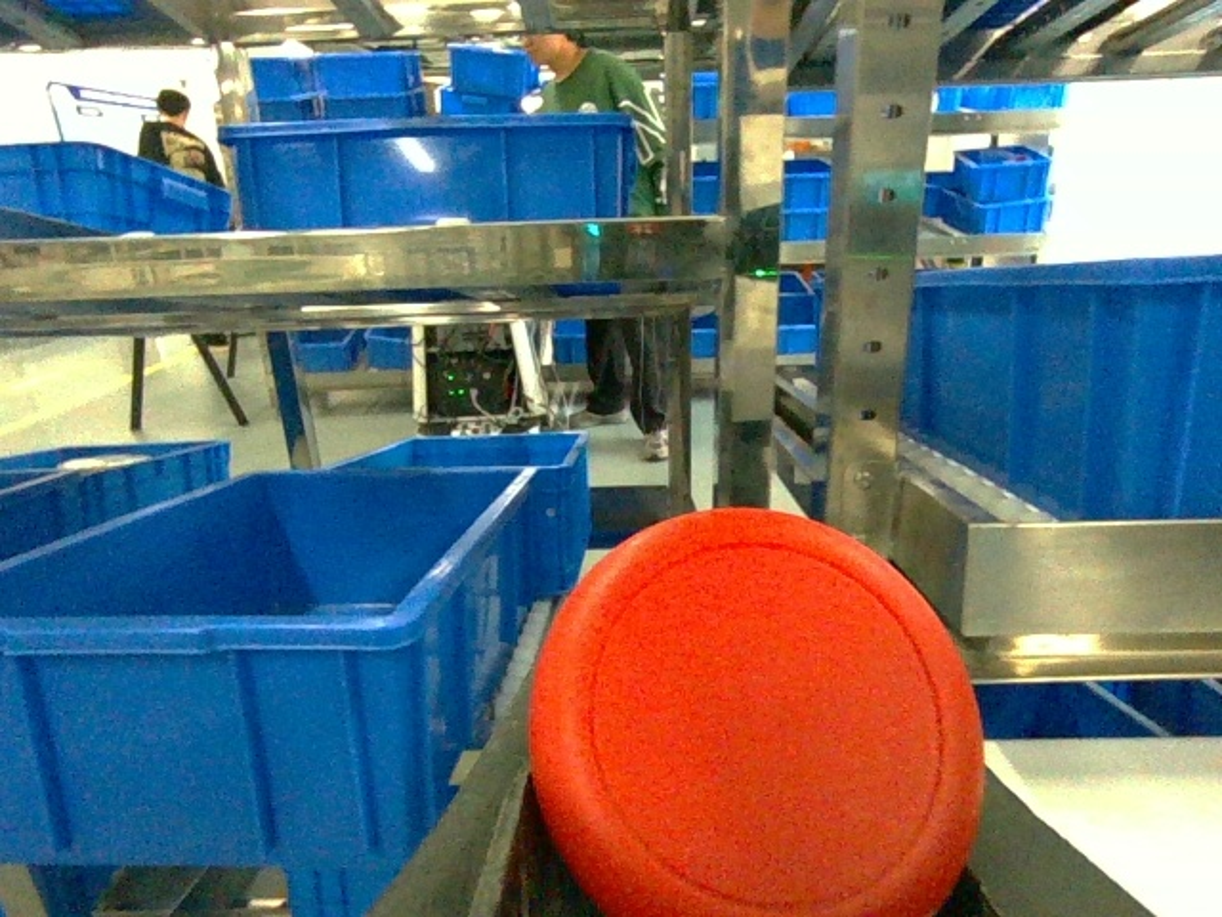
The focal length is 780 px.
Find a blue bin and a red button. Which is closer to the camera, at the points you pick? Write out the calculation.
Blue bin: at (247, 648), depth ~ 42.6 cm
Red button: at (755, 711), depth ~ 6.5 cm
Compare the depths: 6.5 < 42.6
Answer: red button
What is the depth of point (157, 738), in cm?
45.2
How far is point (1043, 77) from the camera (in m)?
1.107
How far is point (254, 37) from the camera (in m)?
1.086
